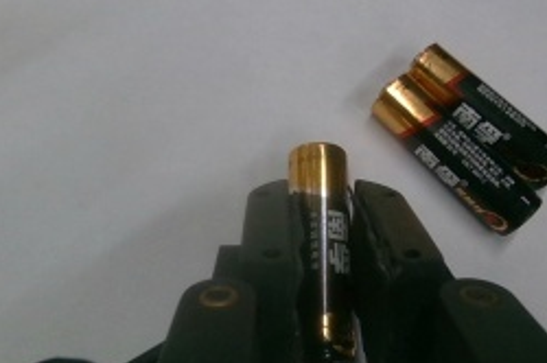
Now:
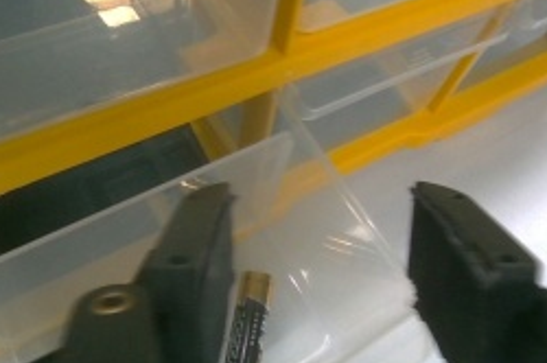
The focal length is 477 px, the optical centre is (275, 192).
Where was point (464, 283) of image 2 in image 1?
on the gripper
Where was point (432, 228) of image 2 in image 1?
on the gripper
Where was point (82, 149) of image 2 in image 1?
out of view
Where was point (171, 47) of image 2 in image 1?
out of view
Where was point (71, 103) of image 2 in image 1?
out of view
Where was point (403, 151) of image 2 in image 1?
out of view
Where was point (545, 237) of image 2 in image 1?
out of view
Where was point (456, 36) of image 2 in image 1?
out of view
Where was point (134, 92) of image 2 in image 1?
out of view
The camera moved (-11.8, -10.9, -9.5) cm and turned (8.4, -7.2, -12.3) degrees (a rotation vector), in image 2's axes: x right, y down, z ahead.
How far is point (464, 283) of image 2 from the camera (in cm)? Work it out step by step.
In image 1: it moves with the camera, so can't triangulate
Depth ≈ 7.9 cm
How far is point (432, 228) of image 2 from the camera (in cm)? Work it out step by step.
In image 1: it moves with the camera, so can't triangulate
Depth ≈ 9.2 cm
